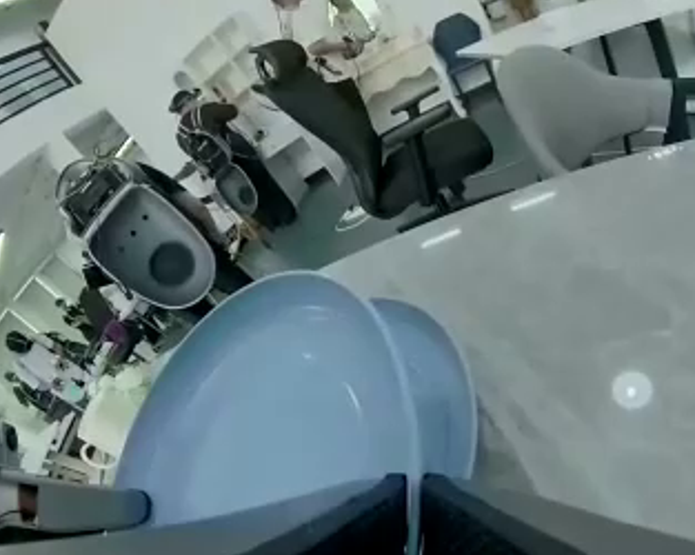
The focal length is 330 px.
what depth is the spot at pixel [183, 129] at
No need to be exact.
The spot at pixel [183, 129] sits about 278 centimeters away.

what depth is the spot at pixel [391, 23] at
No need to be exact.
The spot at pixel [391, 23] sits about 270 centimeters away.

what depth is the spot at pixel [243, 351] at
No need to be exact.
The spot at pixel [243, 351] sits about 22 centimeters away.

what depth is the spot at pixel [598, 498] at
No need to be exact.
The spot at pixel [598, 498] sits about 11 centimeters away.

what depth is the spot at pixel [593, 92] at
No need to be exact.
The spot at pixel [593, 92] sits about 53 centimeters away.

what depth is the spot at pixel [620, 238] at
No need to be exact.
The spot at pixel [620, 238] sits about 21 centimeters away.

